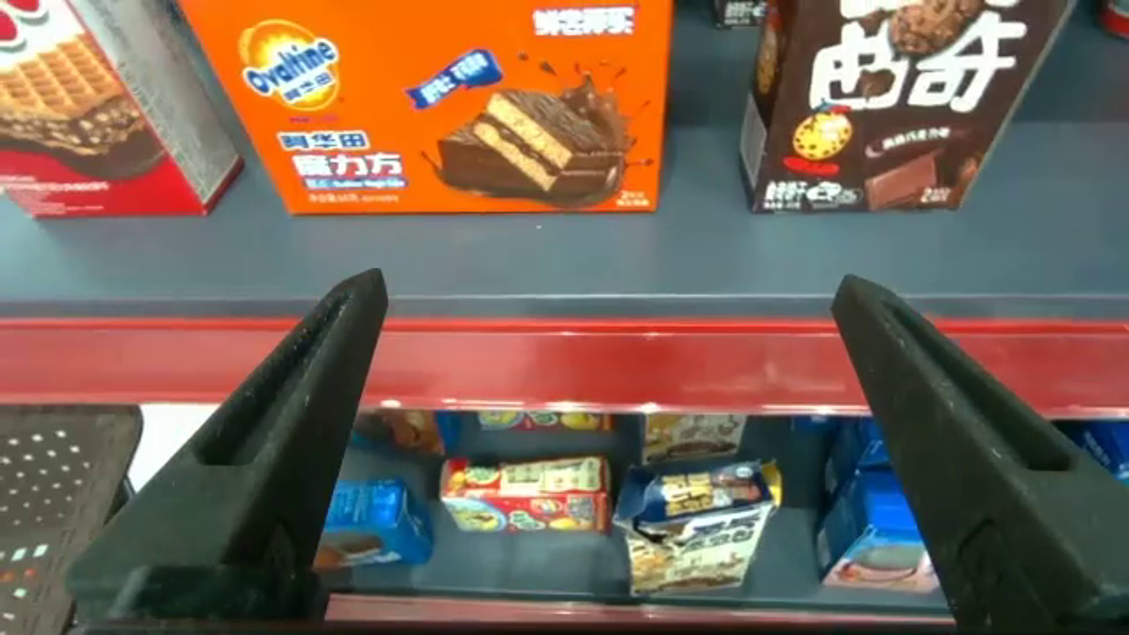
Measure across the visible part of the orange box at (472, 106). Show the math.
Actual size ~ 16.7 cm
Edges: (235, 106), (664, 106)
Size in the image = 664 - 235 = 429 px
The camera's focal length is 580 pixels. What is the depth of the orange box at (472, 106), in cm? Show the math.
Distance from the camera = focal length * actual size / size in the image = 580 * 16.7 / 429 = 22.6 cm
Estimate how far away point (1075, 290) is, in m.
0.225
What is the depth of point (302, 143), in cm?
23.9
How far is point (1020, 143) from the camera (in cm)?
28.6
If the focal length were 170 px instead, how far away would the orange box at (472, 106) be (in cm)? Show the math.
Distance from the camera = focal length * actual size / size in the image = 170 * 16.7 / 429 = 6.6 cm
